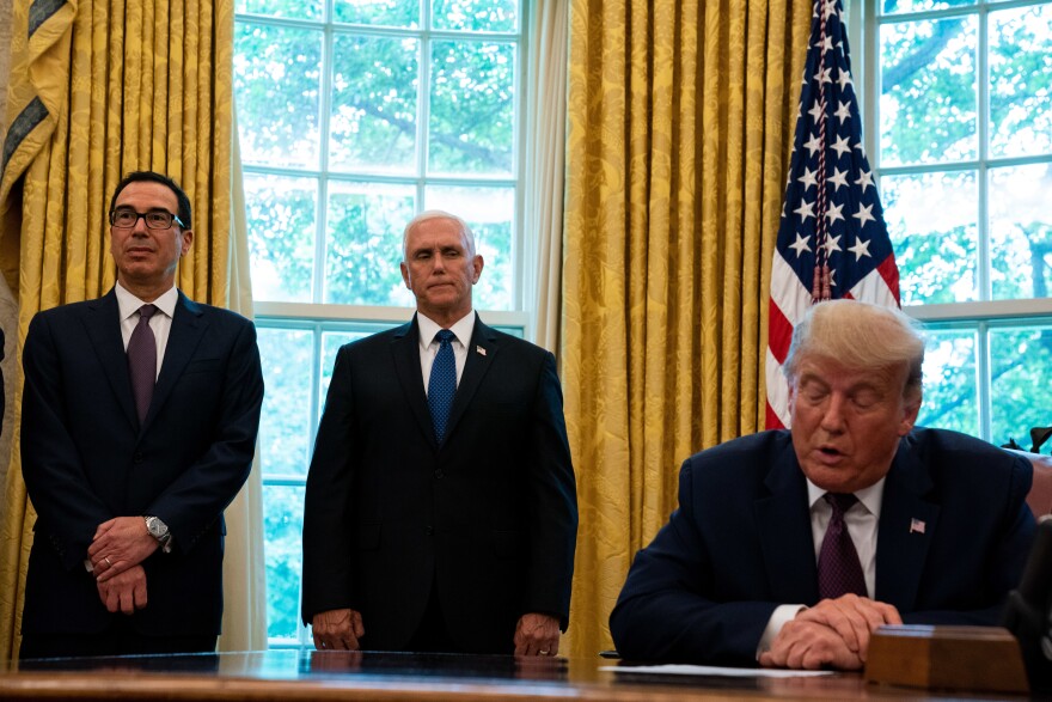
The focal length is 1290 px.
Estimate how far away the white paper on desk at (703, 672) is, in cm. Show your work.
Edge pixels: (600, 668), (834, 674)
True size ≈ 29.3 cm
Size in the image = sqrt((834 - 600)^2 + (674 - 668)^2) = 234 px
Distance from the camera = focal length * true size / size in the image = 1290 * 29.3 / 234 = 161.5 cm
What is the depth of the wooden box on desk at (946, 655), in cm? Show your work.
Edge pixels: (866, 656), (1023, 662)
True size ≈ 16.6 cm
Size in the image = sqrt((1023 - 866)^2 + (662 - 656)^2) = 157 px
Distance from the camera = focal length * true size / size in the image = 1290 * 16.6 / 157 = 136.4 cm
